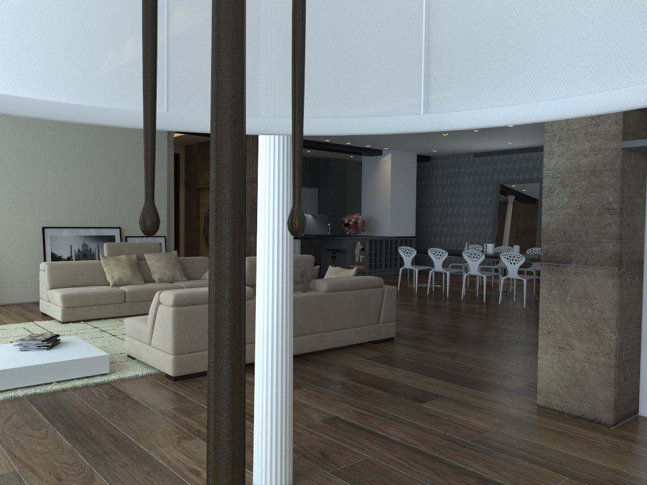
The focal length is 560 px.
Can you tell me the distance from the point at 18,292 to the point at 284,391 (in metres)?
7.11

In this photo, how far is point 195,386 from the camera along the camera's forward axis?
14.0 ft

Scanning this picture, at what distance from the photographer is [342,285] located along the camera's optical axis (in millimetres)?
5458

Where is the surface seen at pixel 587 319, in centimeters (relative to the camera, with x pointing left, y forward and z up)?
(-170, 360, -49)

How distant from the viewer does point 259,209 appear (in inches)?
103

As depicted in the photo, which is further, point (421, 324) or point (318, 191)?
point (318, 191)

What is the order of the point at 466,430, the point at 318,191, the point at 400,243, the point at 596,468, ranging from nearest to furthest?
the point at 596,468 → the point at 466,430 → the point at 400,243 → the point at 318,191

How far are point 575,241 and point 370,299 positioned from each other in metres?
2.43

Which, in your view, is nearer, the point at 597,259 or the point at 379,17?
the point at 379,17

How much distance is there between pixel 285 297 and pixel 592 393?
88.5 inches

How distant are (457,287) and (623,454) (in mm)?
8037

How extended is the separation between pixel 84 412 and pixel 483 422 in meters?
2.59

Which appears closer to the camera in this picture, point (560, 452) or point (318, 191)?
point (560, 452)

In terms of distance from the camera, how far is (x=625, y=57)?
45 centimetres

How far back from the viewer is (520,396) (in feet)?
13.6

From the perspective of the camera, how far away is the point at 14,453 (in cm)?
302

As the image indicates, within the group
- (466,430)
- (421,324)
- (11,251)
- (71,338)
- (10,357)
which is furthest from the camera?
(11,251)

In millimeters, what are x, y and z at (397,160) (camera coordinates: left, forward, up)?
(-1771, 13484, 1969)

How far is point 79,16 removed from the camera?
0.54 meters

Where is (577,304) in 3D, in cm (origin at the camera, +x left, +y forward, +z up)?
(-166, 365, -41)

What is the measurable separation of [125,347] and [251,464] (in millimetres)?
2591

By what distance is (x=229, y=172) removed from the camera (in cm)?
25

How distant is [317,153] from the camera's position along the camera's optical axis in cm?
1413
